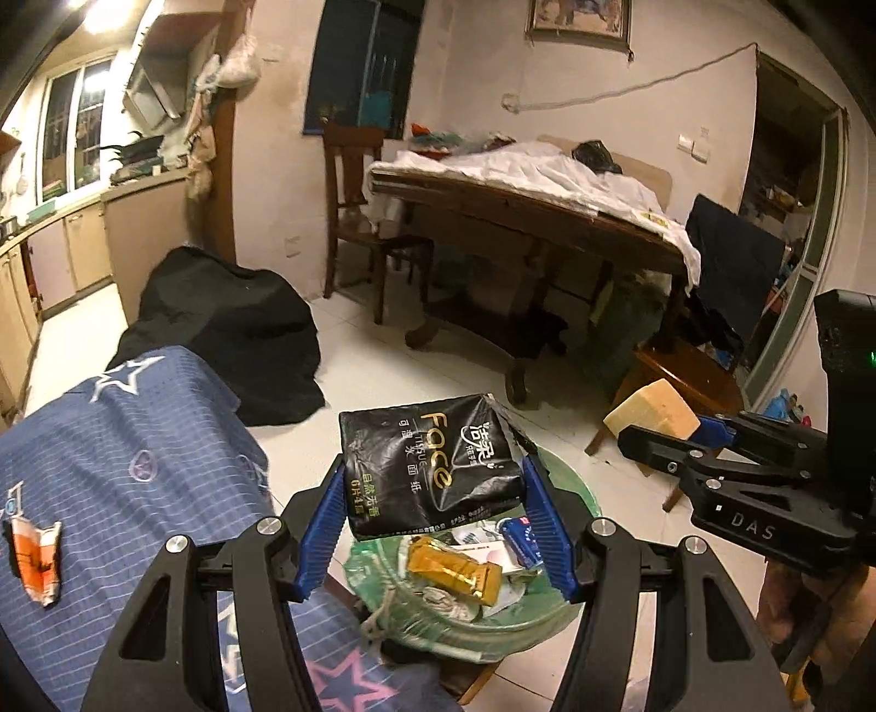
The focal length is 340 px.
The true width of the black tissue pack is 5.9 cm.
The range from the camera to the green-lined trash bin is 21.7 cm.
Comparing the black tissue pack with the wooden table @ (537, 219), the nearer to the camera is the black tissue pack.
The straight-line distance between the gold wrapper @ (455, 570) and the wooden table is 62.6 cm.
